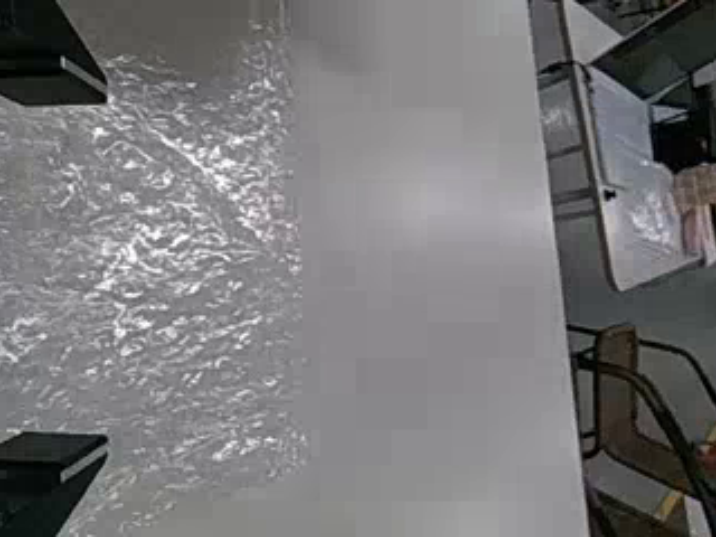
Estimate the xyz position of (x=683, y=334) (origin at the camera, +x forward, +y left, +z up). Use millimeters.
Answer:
(4620, -3018, -614)

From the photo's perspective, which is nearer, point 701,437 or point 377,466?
point 377,466

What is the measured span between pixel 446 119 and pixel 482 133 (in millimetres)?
55

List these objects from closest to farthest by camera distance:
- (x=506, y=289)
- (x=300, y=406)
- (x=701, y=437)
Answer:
(x=300, y=406) < (x=506, y=289) < (x=701, y=437)

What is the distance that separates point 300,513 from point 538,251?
34.6cm

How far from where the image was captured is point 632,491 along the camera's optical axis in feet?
10.469

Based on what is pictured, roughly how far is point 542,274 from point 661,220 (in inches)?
34.98

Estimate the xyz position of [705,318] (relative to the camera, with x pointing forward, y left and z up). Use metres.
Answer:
(5.384, -3.753, -0.544)

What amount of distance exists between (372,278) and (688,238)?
1.421 m

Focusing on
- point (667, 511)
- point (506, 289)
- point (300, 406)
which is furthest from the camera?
point (667, 511)

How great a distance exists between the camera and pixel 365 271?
1.031 feet

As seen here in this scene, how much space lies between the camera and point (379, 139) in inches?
13.41

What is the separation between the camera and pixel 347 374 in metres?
0.293

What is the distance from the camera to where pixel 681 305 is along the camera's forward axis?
15.444 feet

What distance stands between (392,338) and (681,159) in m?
1.345

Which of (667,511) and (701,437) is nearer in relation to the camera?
(667,511)

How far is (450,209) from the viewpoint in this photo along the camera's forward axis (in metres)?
0.395

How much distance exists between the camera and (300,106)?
0.953 ft

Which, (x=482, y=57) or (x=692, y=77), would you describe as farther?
(x=692, y=77)

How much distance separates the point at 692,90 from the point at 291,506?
1.429m

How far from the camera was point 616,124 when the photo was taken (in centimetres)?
104.3

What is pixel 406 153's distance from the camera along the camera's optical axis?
362mm

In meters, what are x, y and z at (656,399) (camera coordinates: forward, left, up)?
(1.383, -0.830, -0.365)
